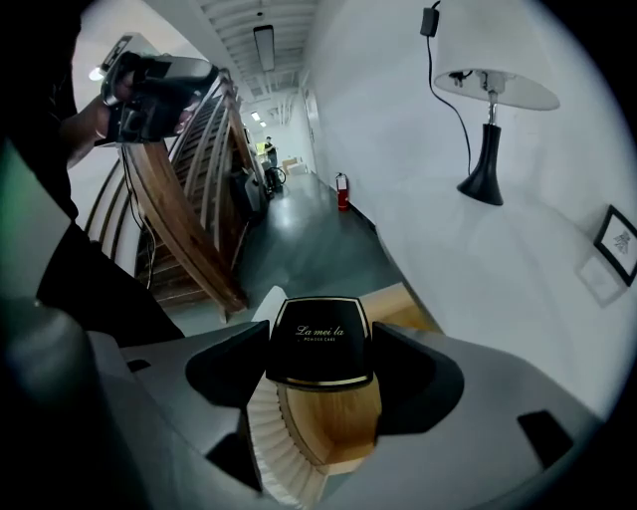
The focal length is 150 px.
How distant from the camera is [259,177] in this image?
236.5cm

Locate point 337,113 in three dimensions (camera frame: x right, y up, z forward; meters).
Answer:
(0.216, 1.516, 1.315)

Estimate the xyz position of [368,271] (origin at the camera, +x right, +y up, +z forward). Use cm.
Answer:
(38.1, -16.0, 109.7)

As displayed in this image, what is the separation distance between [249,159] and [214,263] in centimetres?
210.6

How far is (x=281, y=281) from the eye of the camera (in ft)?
3.800

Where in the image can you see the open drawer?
(333, 423)

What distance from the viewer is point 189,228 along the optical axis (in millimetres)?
600

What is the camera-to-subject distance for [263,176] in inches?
107.08

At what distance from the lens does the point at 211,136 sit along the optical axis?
115.3 centimetres

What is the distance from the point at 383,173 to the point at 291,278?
107.5cm

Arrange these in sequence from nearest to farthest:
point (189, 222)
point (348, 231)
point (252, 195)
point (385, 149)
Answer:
point (189, 222) < point (385, 149) < point (348, 231) < point (252, 195)

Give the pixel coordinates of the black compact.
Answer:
[318, 342]

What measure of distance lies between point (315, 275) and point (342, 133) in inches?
59.65

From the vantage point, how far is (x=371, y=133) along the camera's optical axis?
3.101ft

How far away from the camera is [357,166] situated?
1.352 meters

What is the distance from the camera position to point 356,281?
1.052 m

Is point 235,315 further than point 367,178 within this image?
No

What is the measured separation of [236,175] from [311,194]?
1263mm

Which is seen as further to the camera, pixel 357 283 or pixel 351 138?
pixel 351 138
